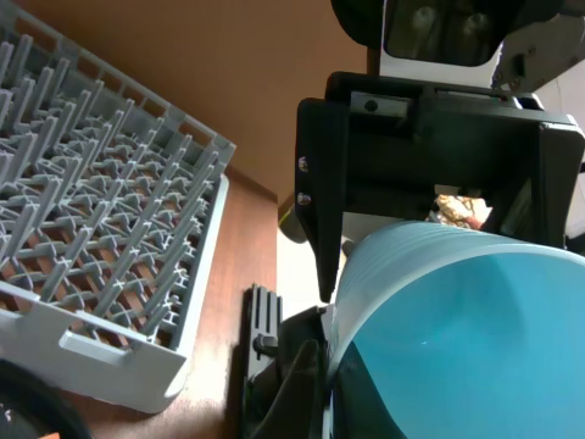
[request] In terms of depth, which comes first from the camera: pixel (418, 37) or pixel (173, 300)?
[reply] pixel (418, 37)
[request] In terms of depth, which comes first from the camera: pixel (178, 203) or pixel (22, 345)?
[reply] pixel (22, 345)
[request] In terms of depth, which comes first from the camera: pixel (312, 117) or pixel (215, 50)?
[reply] pixel (312, 117)
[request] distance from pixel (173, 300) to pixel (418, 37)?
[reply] 48.3 cm
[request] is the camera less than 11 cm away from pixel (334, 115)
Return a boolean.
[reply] false
